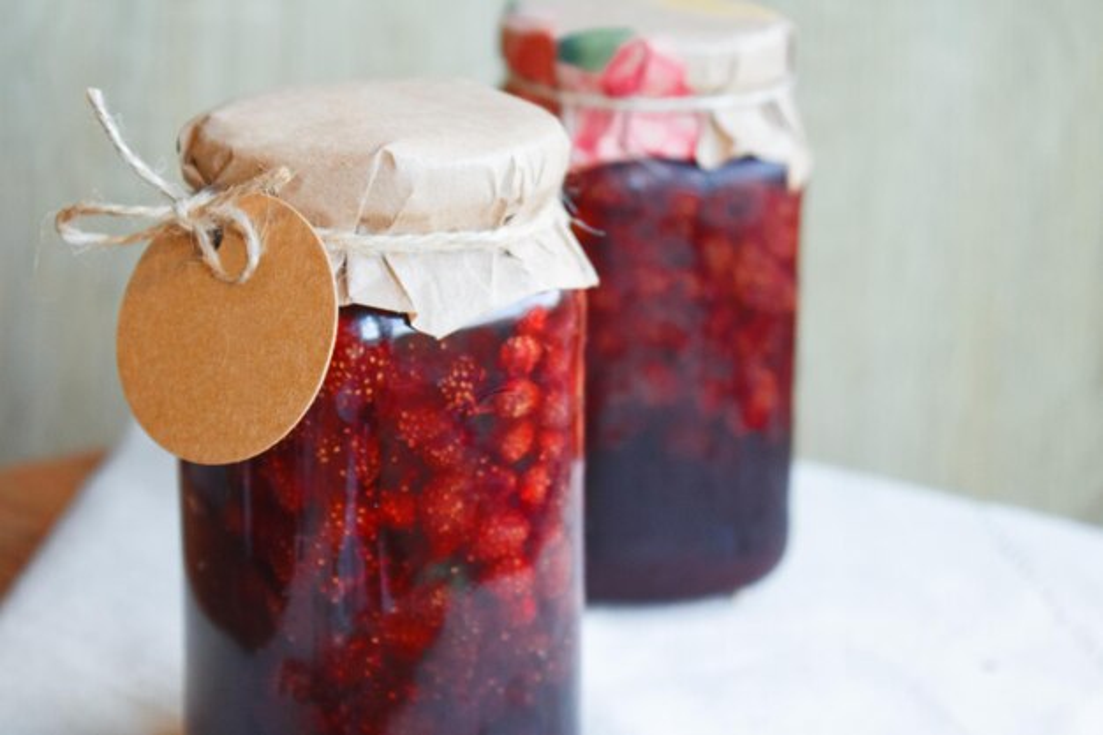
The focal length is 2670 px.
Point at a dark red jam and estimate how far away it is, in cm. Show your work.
Location: (688, 374)
Edge pixels: (681, 596), (695, 166)
Size in pixels = √((695 − 681)² + (596 − 166)²) = 430 px
True size ≈ 10.4 cm
Distance = focal length × true size ÷ size in pixels = 2670 × 10.4 ÷ 430 = 64.6 cm
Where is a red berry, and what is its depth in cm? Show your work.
Location: (448, 512)
Edge pixels: (444, 556), (451, 475)
Size in pixels = √((451 − 444)² + (556 − 475)²) = 81 px
True size ≈ 1.6 cm
Distance = focal length × true size ÷ size in pixels = 2670 × 1.6 ÷ 81 = 52.7 cm
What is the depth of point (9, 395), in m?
0.860
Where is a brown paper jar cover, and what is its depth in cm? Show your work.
Location: (409, 185)
Edge pixels: (191, 122), (592, 270)
Size in pixels = √((592 − 191)² + (270 − 122)²) = 427 px
True size ≈ 8.1 cm
Distance = focal length × true size ÷ size in pixels = 2670 × 8.1 ÷ 427 = 50.6 cm
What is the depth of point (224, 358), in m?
0.510
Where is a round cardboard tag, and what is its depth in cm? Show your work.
Location: (229, 339)
Edge pixels: (166, 448), (296, 212)
Size in pixels = √((296 − 166)² + (448 − 212)²) = 269 px
True size ≈ 5.1 cm
Distance = focal length × true size ÷ size in pixels = 2670 × 5.1 ÷ 269 = 50.6 cm
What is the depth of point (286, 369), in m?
0.500
